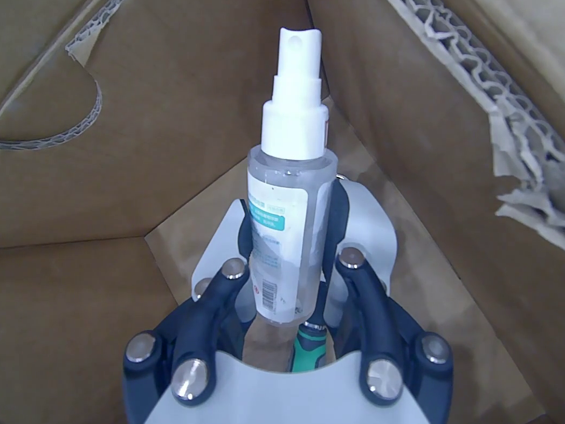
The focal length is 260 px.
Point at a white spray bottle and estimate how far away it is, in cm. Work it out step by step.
Pixel: (292, 171)
Endpoints: (248, 176), (335, 176)
Apparent span = 335 − 248 = 87 px
Real span ≈ 3.3 cm
Distance from the camera = focal length × real span / apparent span = 260 × 3.3 / 87 = 9.9 cm
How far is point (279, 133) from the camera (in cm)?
9.3
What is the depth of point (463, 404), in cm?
17.6
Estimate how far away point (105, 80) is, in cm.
9.9
